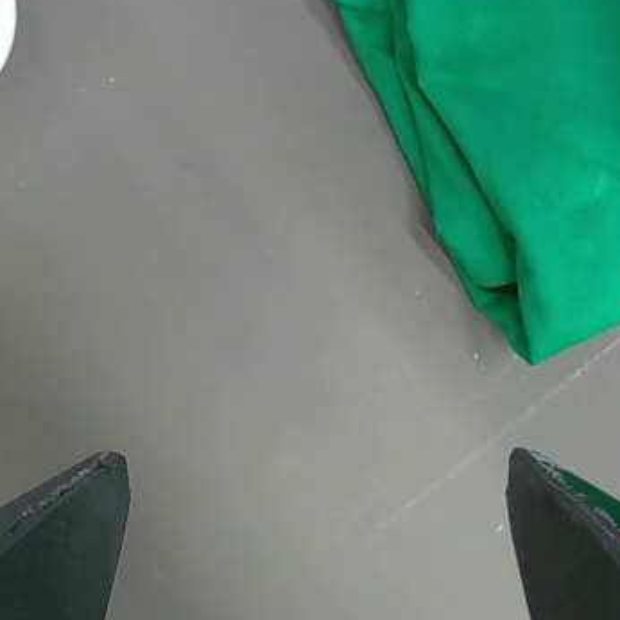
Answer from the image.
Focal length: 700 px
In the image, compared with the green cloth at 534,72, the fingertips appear lower.
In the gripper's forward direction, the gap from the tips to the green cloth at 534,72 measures 24.0 centimeters.
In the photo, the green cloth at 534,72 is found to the right of the gripper.
